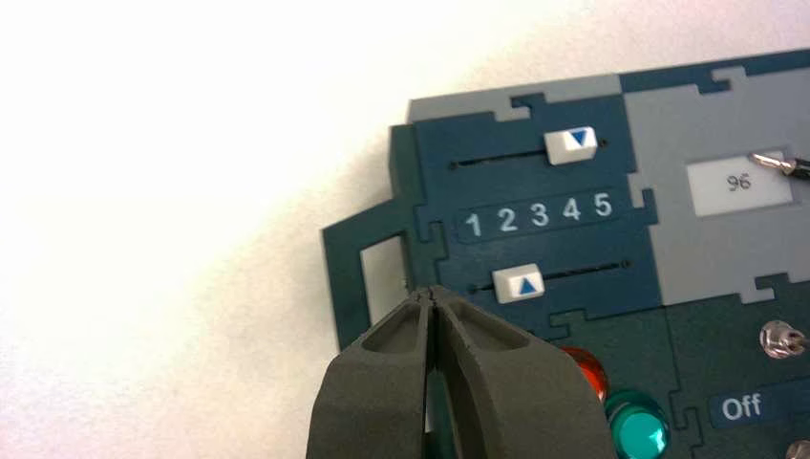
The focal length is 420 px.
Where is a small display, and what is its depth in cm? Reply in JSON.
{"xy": [737, 185], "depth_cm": 19.3}
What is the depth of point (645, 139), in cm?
19.1
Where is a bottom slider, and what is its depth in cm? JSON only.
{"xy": [519, 283], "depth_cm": 16.8}
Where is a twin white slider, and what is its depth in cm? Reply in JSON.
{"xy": [571, 143], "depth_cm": 17.3}
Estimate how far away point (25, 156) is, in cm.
25.9
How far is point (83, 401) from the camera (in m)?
0.254
